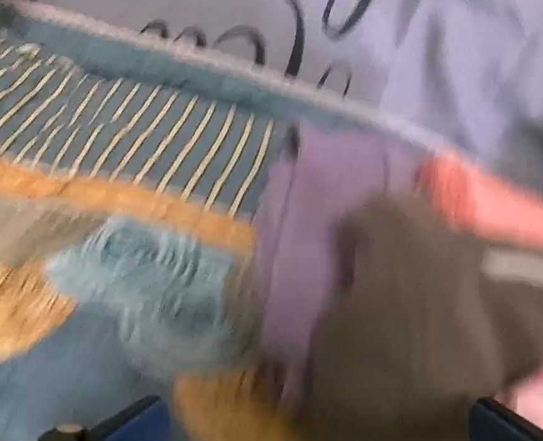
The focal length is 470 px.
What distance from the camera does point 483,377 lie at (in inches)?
6.21

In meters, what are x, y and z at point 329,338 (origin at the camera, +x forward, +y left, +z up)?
(0.182, -0.023, -0.047)

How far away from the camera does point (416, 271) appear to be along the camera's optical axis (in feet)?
0.571

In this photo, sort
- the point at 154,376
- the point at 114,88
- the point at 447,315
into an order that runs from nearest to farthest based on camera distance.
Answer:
the point at 447,315
the point at 154,376
the point at 114,88

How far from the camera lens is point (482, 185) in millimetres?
259

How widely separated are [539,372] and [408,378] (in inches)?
2.33

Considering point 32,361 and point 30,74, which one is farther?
point 30,74

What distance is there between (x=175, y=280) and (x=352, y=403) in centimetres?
11.0

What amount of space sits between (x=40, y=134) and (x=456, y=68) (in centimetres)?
33.7

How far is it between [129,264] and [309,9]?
0.826 ft

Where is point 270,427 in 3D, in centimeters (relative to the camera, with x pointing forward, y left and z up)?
(19.6, 0.2, -9.3)

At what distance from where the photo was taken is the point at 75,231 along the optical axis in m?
0.237

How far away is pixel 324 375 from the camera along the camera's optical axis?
17.8cm

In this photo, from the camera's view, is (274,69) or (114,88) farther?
(274,69)

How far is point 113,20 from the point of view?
0.348 m

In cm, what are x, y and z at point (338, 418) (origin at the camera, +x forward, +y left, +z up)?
(17.0, -2.6, -7.7)

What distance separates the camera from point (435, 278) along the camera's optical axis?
172 mm

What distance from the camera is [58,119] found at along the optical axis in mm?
291

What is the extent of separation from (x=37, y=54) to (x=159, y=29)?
3.97 inches

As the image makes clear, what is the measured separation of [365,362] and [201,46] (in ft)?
0.972

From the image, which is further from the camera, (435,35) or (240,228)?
(435,35)

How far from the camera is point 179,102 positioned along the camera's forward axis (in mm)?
335

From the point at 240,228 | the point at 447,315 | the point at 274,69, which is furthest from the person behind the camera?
the point at 274,69
